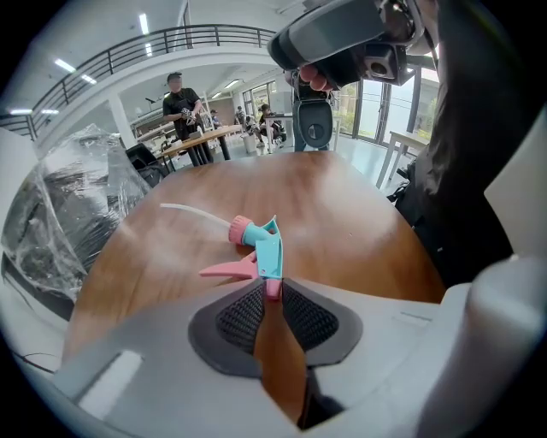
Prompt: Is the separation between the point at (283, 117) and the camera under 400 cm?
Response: yes

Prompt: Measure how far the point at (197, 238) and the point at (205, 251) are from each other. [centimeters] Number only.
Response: 3.1

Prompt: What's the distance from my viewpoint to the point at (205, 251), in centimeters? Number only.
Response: 14.6

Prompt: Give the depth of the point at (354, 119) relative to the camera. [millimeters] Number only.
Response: 3032

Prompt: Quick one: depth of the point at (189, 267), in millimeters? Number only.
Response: 130

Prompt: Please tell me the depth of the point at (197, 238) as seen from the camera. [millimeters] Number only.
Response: 163

